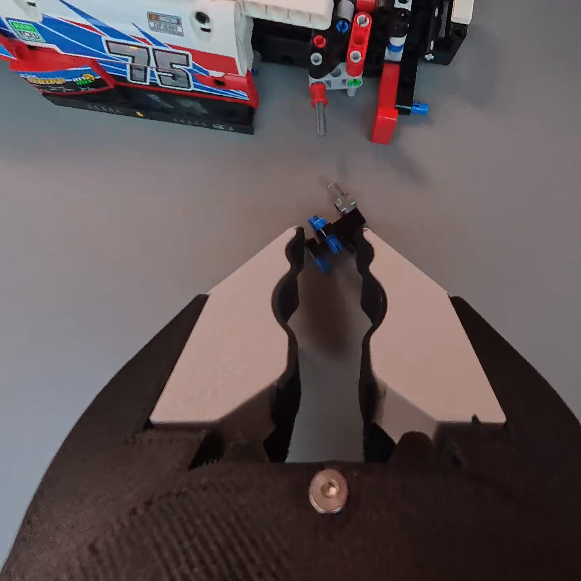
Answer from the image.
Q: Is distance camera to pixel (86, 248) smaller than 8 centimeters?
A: No
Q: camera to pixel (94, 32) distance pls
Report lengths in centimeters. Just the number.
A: 12.8
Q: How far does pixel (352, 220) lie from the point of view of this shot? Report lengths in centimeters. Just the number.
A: 14.5
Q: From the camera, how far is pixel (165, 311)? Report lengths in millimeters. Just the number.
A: 163
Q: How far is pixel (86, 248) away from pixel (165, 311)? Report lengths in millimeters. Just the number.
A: 48
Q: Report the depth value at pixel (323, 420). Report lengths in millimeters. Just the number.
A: 154
